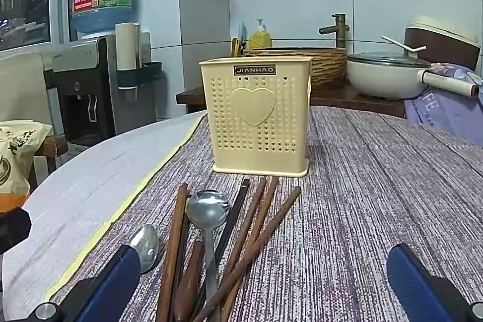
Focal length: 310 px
**Please work out how wide the cream perforated utensil holder @ 257,98 is. Use millimeters. Just the number.**
131

**Figure out whether the brown stick @ 236,275 or the cream perforated utensil holder @ 257,98 is nearer the camera.**
brown stick

**Report the point-to-point distance between the brown stick @ 236,275 and the cream perforated utensil holder @ 257,98. Use millimeters. Just the number.**
223

